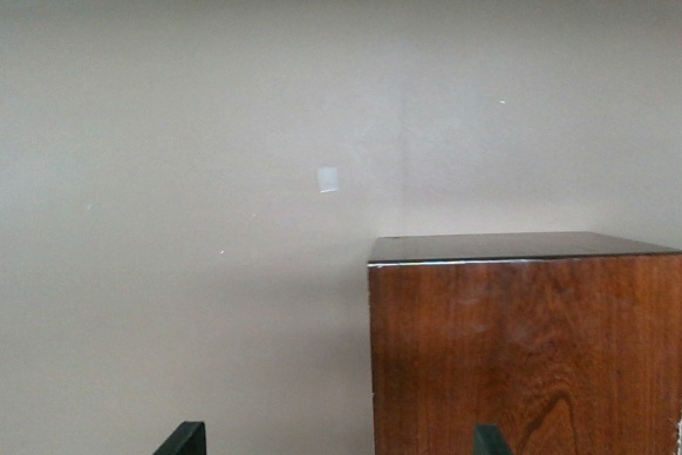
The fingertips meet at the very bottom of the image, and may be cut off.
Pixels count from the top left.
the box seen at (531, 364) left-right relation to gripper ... right
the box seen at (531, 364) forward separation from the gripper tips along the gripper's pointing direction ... 202 millimeters
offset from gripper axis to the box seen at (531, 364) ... right by 142 millimeters, then down by 38 millimeters
